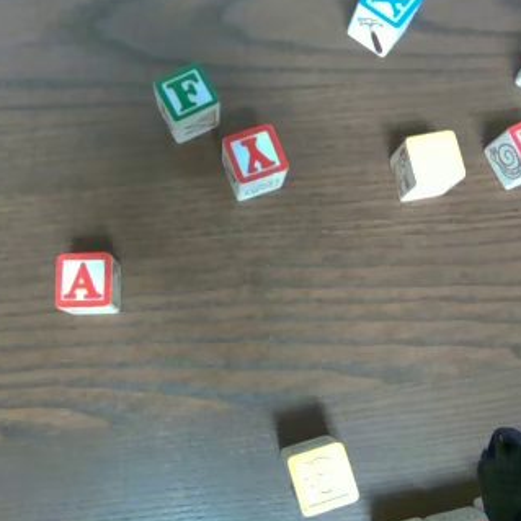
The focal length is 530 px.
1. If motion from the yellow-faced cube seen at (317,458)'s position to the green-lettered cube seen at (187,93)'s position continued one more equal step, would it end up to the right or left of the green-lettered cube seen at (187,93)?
left
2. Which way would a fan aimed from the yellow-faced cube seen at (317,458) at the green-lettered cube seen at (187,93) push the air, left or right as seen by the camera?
left
